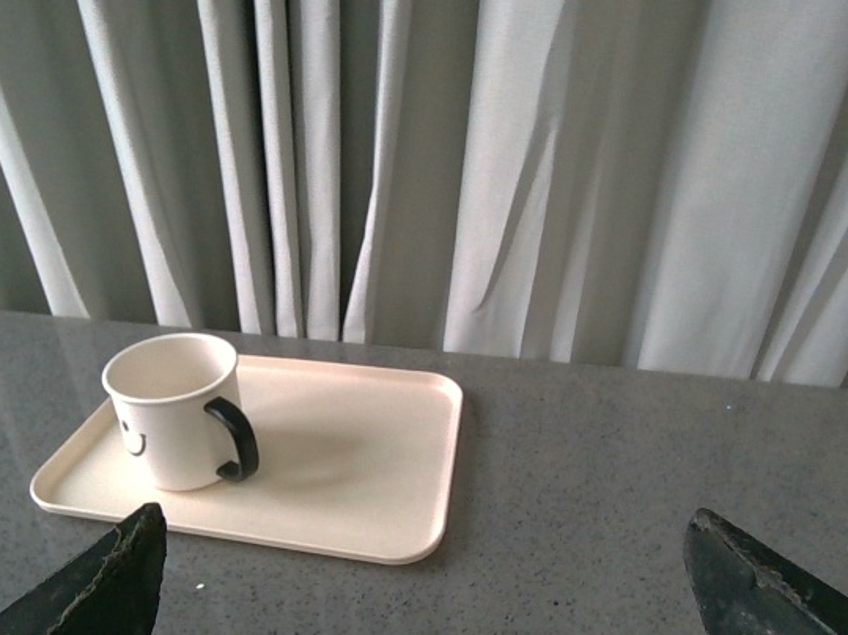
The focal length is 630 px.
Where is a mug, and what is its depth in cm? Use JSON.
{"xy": [173, 409], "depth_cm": 41.5}
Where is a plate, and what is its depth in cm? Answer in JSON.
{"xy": [361, 456], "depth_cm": 49.7}
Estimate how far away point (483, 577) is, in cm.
39.3
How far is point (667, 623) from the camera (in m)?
0.363
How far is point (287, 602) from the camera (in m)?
0.379
